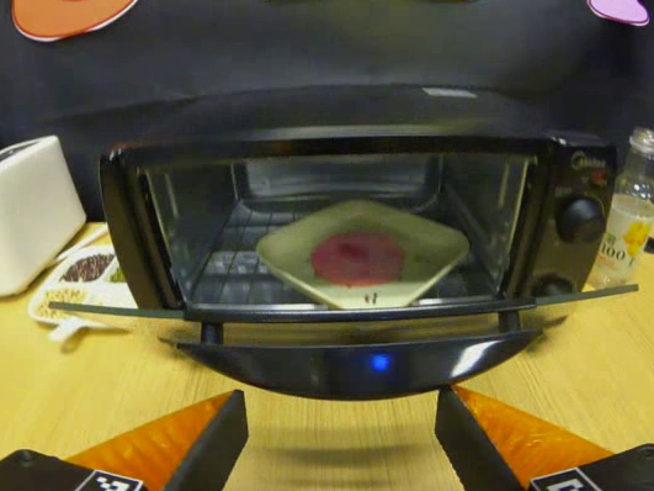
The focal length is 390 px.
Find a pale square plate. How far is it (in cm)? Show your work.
Pixel: (302, 253)
Endpoints: (258, 254), (469, 254)
Span in the image = 469 − 258 = 211 px
Real span ≈ 16.5 cm
Depth = focal length × real span / span in the image = 390 × 16.5 / 211 = 30.5 cm
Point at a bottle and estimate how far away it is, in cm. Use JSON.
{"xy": [632, 206], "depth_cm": 28.7}
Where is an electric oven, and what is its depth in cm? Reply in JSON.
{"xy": [350, 225], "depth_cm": 34.1}
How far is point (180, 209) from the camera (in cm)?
26.2
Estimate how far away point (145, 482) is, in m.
0.07
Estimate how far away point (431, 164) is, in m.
0.41
